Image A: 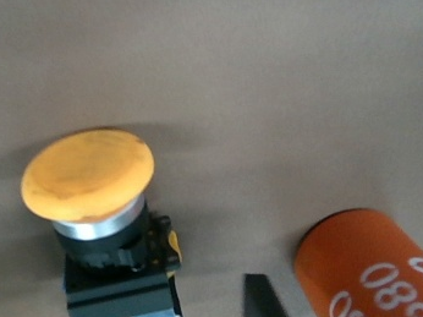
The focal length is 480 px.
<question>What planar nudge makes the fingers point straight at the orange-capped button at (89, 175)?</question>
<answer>0.2 in to the left; 1.8 in up</answer>
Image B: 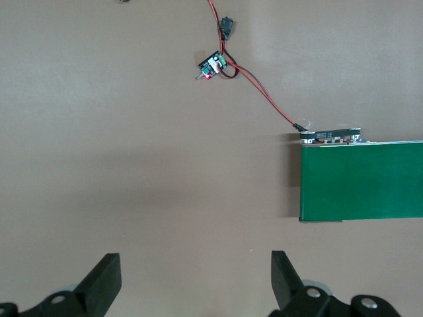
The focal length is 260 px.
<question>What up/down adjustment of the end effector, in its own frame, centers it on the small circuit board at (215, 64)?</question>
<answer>8.7 in up</answer>
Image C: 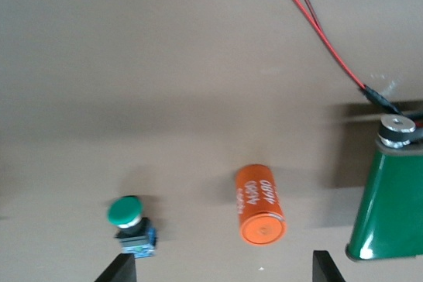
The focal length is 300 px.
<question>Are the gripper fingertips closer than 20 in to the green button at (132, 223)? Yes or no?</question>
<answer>yes</answer>
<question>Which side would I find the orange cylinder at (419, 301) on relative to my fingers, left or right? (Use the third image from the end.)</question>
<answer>right</answer>
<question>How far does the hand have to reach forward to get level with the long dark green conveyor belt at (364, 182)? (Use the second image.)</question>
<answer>12.5 in</answer>
